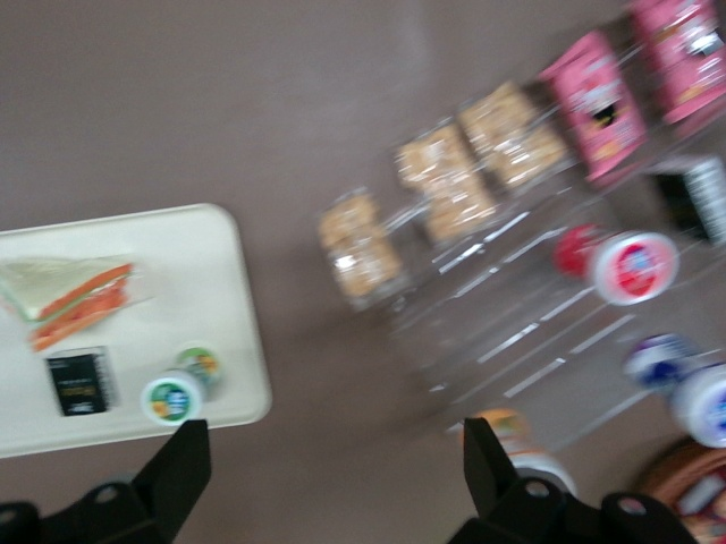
which nearer point 631,31 or point 143,414: Point 631,31.
which nearer point 406,459 or point 343,88: Point 343,88.
dist point 343,88 to point 687,273: 17.9 inches.
Euclidean point 631,31–point 9,316: 29.7 inches.
point 9,316 depth: 19.6 inches.
point 344,142 camera depth: 18.6 inches.
point 687,273 z-depth: 20.3 inches.
dist point 344,142 to point 406,459: 15.7 inches.
